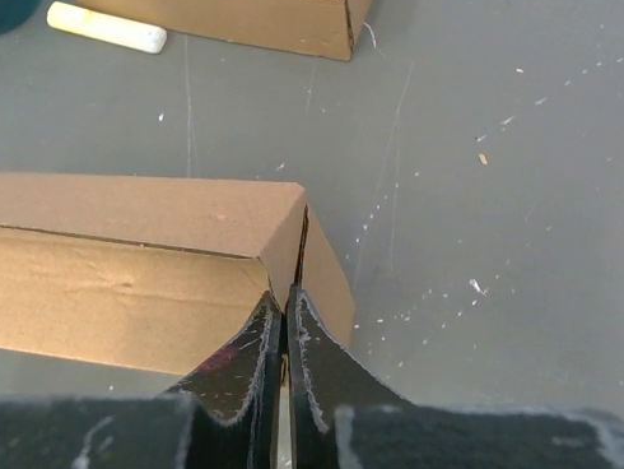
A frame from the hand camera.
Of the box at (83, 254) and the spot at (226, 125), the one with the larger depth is the spot at (226, 125).
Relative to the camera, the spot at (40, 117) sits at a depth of 42.1 cm.
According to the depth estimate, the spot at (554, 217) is 33.0 cm from the camera.
